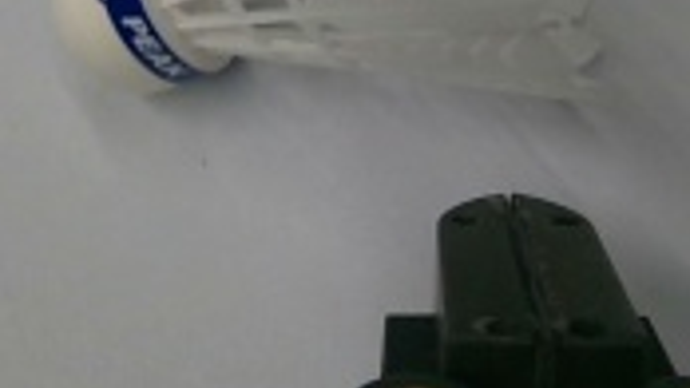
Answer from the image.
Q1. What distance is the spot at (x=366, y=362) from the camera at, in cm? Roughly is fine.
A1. Roughly 12 centimetres from the viewpoint.

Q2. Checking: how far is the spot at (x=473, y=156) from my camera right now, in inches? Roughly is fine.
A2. I'd estimate 5 inches.

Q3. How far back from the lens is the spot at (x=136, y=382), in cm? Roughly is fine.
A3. It's about 13 centimetres away.

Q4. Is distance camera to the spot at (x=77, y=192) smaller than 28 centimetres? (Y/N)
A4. Y

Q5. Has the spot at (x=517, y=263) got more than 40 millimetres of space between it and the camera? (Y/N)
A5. Y

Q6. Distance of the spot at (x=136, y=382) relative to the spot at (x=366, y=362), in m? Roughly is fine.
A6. Estimated: 0.03 metres.

